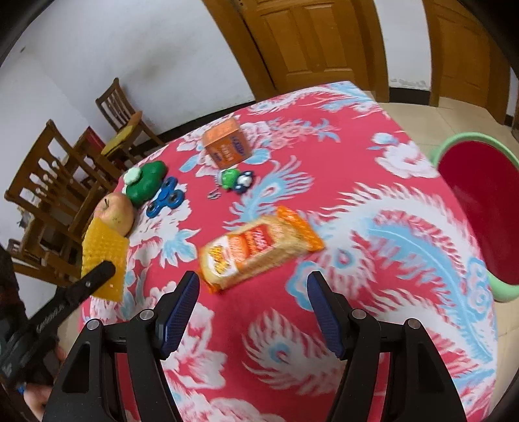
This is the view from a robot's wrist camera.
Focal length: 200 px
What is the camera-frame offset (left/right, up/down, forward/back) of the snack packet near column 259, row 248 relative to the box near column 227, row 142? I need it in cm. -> Right by 3.6 centimetres, down by 11.4 centimetres, back by 7.3 centimetres.
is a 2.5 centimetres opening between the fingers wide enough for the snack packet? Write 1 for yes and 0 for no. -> 0
